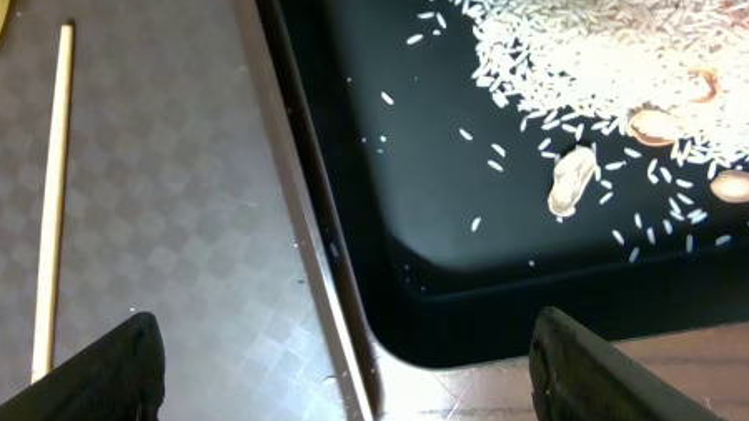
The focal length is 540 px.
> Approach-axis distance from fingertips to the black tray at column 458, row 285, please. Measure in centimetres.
11.4 cm.
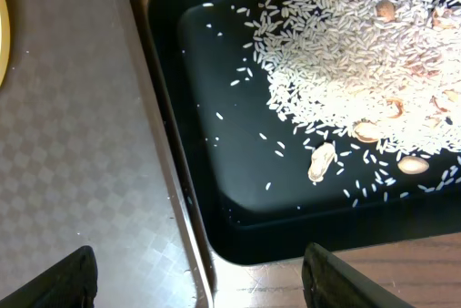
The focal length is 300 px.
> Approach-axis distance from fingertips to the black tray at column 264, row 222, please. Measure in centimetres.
11.4 cm.
